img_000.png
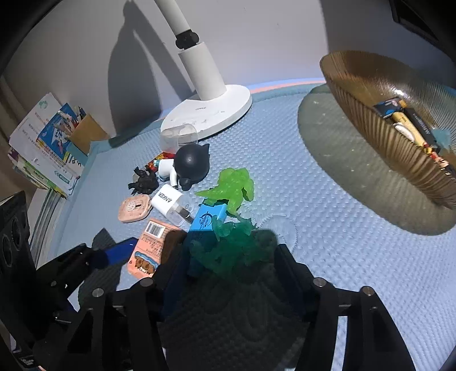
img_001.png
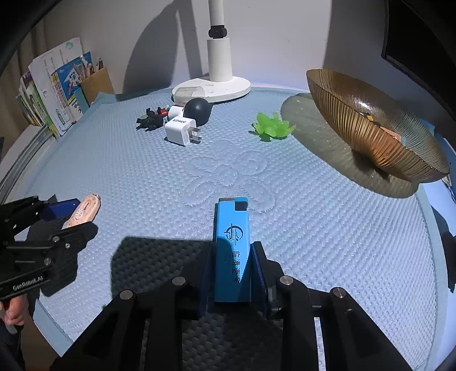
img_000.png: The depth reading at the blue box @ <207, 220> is 146 mm.
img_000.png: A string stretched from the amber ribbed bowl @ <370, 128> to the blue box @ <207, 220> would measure 148 mm.
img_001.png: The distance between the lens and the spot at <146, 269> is 122 mm.
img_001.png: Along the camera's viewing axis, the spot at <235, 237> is 121 mm out.
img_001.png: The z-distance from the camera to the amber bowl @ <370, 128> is 115 mm.
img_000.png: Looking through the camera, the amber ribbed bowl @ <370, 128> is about 86 mm away.
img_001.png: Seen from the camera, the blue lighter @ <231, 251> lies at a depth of 115 mm.
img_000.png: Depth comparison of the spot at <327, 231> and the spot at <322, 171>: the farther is the spot at <322, 171>.
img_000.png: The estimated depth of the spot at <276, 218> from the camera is 141 mm.
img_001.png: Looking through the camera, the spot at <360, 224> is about 133 mm away.
